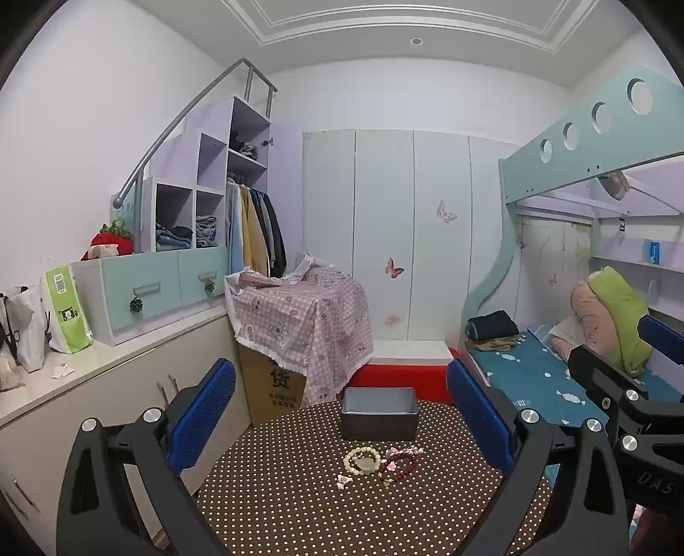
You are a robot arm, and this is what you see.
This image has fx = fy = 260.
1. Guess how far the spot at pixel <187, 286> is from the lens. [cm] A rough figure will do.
Somewhere near 101 cm.
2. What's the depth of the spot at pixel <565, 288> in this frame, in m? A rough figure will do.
It's roughly 1.48 m from the lens.
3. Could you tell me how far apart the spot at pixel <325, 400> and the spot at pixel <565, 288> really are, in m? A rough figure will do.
Straight line: 1.87 m.
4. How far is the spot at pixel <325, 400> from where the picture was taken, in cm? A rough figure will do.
It's roughly 105 cm from the lens.
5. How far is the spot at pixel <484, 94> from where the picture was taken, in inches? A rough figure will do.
About 56 in from the camera.
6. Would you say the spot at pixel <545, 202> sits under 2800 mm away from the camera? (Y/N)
Y
